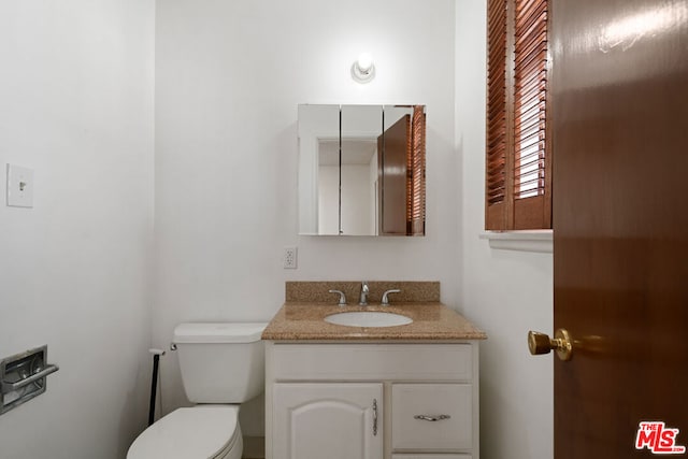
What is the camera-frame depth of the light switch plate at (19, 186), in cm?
109.0
